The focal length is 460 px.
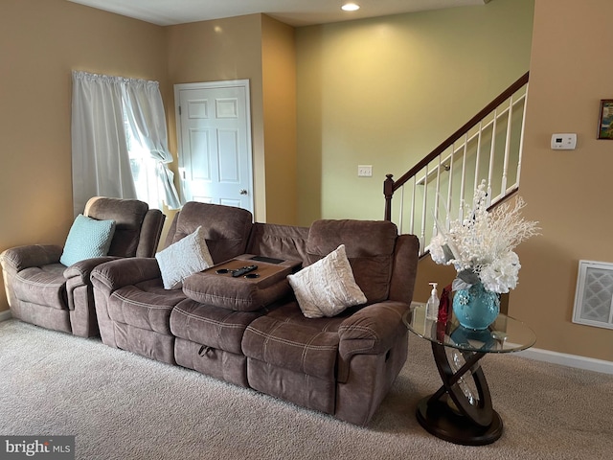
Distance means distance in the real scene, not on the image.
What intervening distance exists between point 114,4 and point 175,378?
3427 mm

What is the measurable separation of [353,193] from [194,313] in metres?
2.77

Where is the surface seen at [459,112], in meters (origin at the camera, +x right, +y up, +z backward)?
(1.50, 1.15, -4.50)

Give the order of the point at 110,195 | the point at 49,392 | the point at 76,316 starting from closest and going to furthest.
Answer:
the point at 49,392, the point at 76,316, the point at 110,195

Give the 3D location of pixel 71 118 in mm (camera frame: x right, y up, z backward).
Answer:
(-2163, 1026, -4211)

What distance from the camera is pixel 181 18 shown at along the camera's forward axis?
4789 mm

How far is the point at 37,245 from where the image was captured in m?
3.92

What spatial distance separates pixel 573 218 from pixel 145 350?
2.98 metres

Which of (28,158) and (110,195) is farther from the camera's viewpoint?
(110,195)

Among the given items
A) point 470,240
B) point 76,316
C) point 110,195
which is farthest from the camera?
point 110,195

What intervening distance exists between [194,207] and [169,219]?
192 cm

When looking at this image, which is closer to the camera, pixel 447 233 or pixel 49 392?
pixel 447 233

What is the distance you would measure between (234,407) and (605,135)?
276 cm

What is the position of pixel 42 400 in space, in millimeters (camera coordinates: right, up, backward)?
(-1544, -995, -2678)

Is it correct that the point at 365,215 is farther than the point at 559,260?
Yes

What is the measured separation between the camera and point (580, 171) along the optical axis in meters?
2.91

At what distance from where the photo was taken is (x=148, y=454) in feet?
7.30

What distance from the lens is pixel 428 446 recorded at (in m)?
2.28

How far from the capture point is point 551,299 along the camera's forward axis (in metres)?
3.11

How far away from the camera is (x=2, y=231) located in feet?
12.5

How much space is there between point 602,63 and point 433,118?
193cm

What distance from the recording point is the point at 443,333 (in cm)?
229

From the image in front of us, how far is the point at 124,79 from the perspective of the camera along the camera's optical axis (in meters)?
4.69
